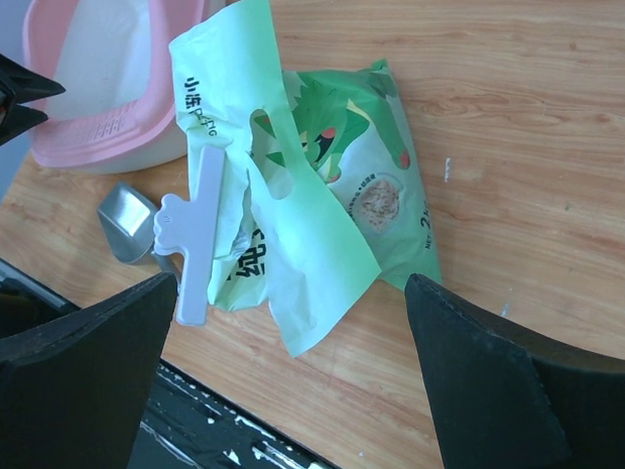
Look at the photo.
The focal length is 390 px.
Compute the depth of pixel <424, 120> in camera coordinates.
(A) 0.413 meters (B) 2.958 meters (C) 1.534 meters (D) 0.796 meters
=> (A)
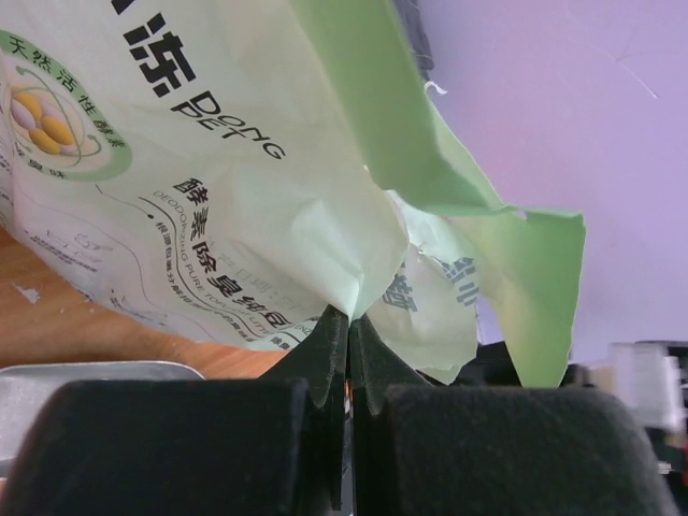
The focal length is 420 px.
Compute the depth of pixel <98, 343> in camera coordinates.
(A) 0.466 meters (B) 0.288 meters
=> (B)
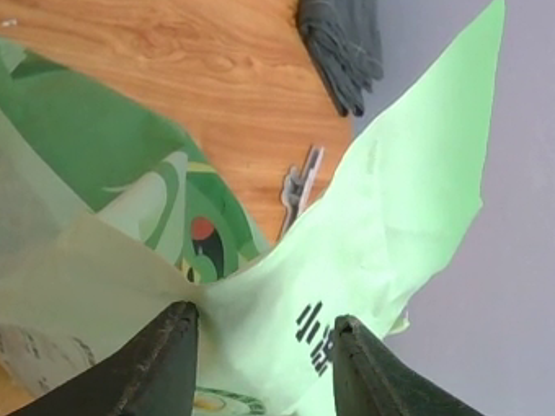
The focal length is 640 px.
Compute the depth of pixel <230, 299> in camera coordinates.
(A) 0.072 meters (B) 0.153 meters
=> (B)
